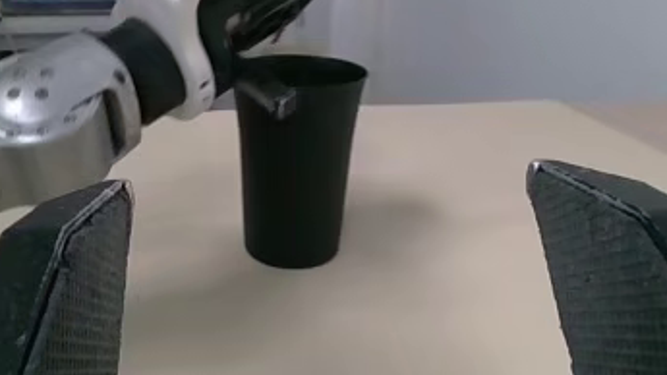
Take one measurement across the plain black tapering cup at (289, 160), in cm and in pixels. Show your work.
Actual size: about 6.5 cm
Edges: (240, 152), (349, 170)
Size in the image = sqrt((349 - 240)^2 + (170 - 152)^2) = 110 px
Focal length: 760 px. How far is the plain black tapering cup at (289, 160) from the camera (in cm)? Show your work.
Depth = focal length * actual size / size in the image = 760 * 6.5 / 110 = 44.9 cm
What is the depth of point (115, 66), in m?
0.323
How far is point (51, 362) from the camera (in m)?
0.066
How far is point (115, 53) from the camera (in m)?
0.330
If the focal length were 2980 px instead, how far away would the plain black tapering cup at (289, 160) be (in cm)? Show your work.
Depth = focal length * actual size / size in the image = 2980 * 6.5 / 110 = 176.1 cm
